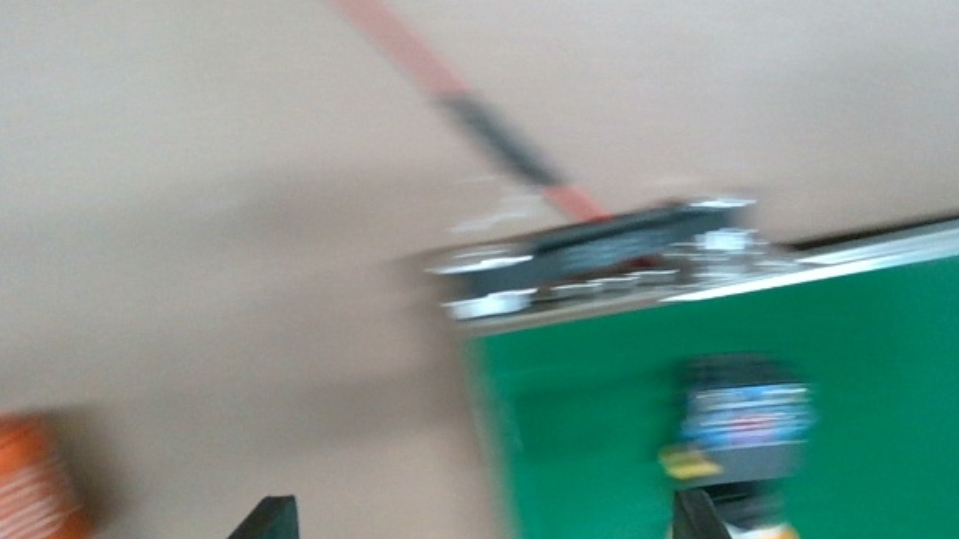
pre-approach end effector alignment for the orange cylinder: left 20.8 centimeters, down 6.6 centimeters
